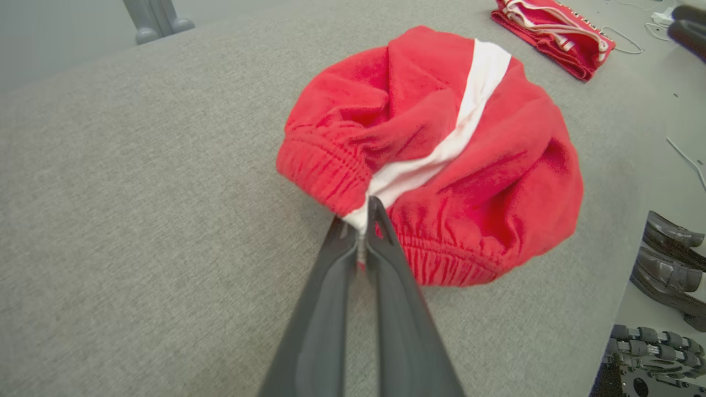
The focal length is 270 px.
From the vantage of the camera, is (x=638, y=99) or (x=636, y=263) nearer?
(x=636, y=263)

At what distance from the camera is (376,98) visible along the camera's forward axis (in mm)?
152

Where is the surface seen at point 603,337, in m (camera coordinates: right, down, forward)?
(0.178, 0.105, 0.181)

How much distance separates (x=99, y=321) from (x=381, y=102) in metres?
0.186

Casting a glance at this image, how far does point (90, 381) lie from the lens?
117 millimetres

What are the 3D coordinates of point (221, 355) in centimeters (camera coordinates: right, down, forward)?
(-6.5, 8.3, 13.1)

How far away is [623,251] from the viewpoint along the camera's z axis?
0.724 ft

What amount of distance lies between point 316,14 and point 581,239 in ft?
1.177

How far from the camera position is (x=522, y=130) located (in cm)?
14.0

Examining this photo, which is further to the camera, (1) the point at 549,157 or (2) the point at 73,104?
(2) the point at 73,104

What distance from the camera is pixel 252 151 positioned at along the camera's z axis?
0.633 ft

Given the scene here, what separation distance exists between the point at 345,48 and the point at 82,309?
0.289 m

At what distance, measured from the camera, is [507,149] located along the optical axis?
134 millimetres

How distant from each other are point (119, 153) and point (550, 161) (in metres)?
0.270

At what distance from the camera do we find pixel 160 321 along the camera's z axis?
13.3cm

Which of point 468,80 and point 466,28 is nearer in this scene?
point 468,80

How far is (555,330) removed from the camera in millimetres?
174
